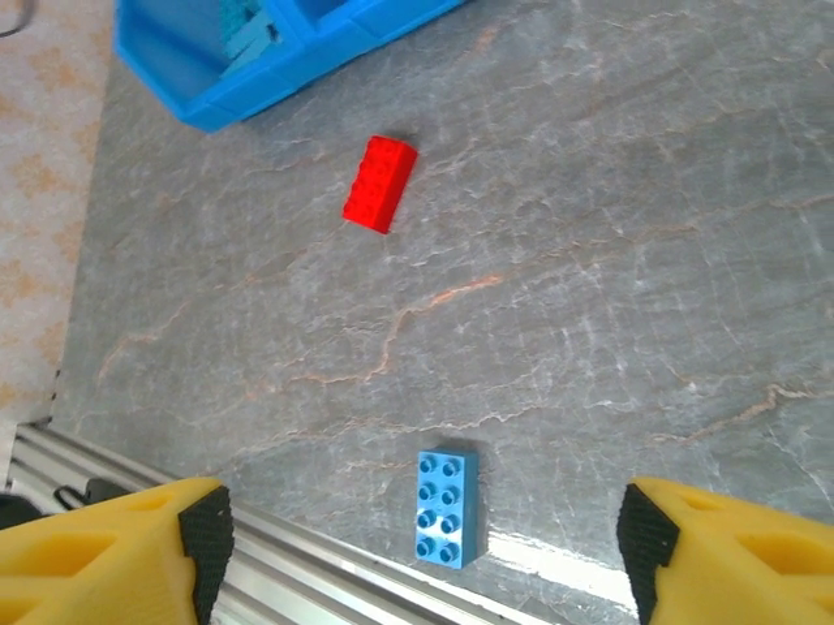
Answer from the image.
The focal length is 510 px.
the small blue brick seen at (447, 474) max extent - 6.5 cm.
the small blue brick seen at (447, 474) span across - 3.5 cm.
